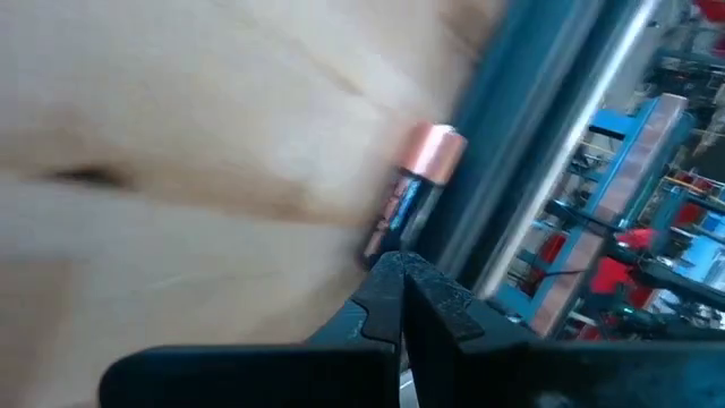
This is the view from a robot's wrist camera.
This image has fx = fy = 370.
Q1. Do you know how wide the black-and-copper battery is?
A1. About 0.017 m

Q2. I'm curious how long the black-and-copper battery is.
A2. About 0.050 m

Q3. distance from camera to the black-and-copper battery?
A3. About 0.122 m

